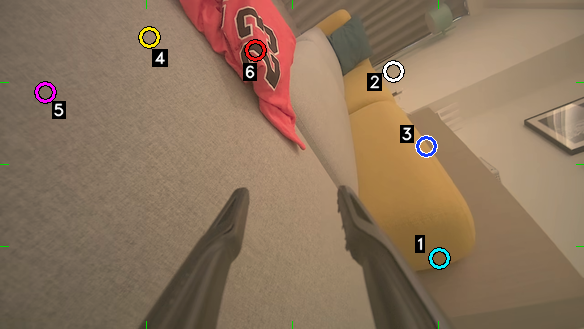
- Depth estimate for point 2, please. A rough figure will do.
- Its depth is about 281 cm.
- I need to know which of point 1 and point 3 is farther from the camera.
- It would be point 3.
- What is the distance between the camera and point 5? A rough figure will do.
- It's 12 cm away.
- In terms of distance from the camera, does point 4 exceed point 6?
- no
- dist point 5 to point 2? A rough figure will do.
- I'd say 330 cm.
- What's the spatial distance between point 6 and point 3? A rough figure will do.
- Best guess: 104 cm.
